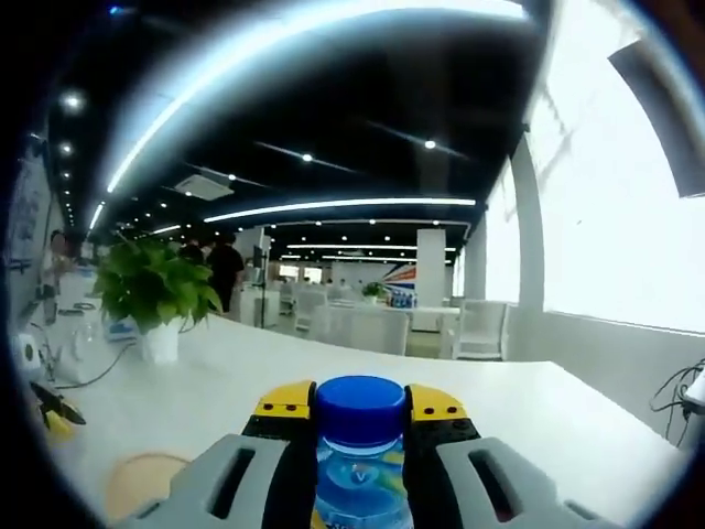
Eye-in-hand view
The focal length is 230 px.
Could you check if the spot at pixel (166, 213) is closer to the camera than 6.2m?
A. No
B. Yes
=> B. Yes
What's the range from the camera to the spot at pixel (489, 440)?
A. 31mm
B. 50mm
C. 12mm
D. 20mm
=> B. 50mm
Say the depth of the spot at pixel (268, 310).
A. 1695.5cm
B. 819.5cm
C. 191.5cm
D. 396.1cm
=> D. 396.1cm
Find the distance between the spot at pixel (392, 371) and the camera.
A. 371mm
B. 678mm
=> B. 678mm
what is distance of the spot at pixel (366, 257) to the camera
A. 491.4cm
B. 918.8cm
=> A. 491.4cm
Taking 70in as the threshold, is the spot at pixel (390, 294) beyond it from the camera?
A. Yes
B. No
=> A. Yes
